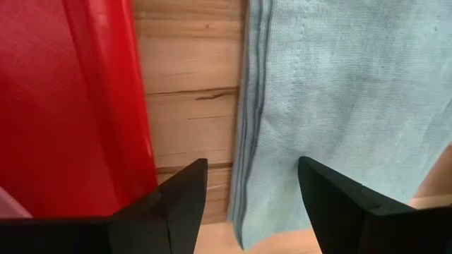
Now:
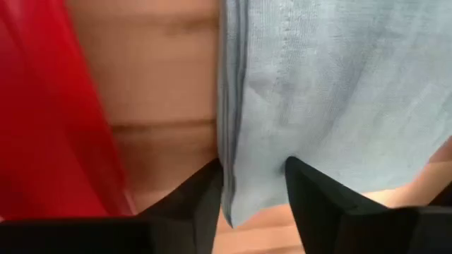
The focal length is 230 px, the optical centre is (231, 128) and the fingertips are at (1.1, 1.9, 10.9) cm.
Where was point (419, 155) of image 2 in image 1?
[410, 183]
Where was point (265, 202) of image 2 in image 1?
[276, 226]
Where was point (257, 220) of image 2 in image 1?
[267, 246]
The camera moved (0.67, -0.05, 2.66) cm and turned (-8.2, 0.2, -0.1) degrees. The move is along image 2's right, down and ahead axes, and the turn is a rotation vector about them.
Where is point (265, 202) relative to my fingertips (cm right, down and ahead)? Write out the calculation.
Same point in image 1: (276, 226)
Lens distortion: small, but the parallax is too slight for a reliable depth
Estimated depth ≈ 11.7 cm
Right of the camera = (x − centre x) × depth ÷ focal length = (265 − 231) × 11.7 ÷ 230 = 1.7 cm
Down from the camera = (y − centre y) × depth ÷ focal length = (202 − 128) × 11.7 ÷ 230 = 3.8 cm
Offset = (right, down, depth) − fingertips = (1.7, 3.8, 11.7) − (1.1, 1.9, 10.9) = (0.6, 1.9, 0.8) cm
Between the fingers? no
